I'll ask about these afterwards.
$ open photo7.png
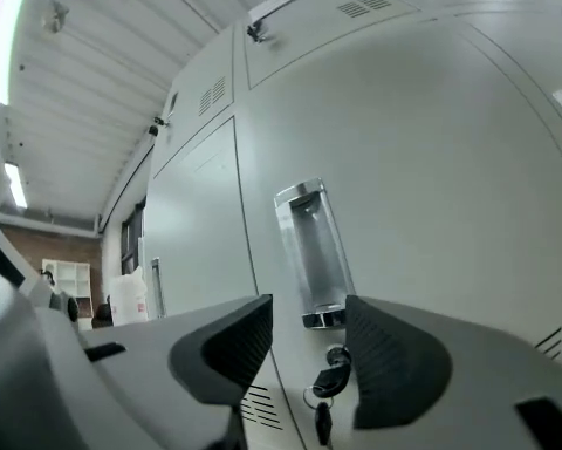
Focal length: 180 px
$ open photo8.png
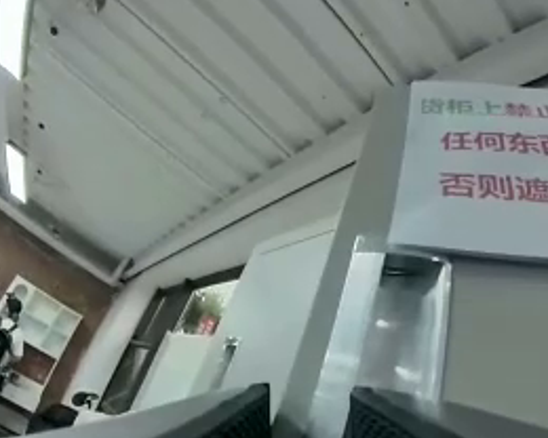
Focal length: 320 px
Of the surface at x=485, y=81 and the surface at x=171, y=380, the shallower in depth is the surface at x=485, y=81.
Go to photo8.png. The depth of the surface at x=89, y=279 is 4434 mm.
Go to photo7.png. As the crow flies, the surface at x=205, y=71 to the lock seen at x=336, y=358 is 548 mm.
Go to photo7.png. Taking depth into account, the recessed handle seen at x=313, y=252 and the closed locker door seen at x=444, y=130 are 139 mm apart.
